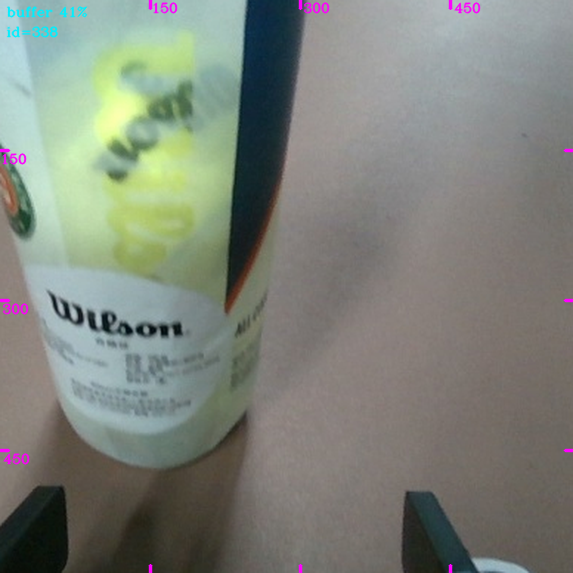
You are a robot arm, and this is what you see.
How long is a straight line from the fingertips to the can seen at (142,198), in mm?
98
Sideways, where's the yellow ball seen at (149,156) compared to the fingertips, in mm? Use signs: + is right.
-14
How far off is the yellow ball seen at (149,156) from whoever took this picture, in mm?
113
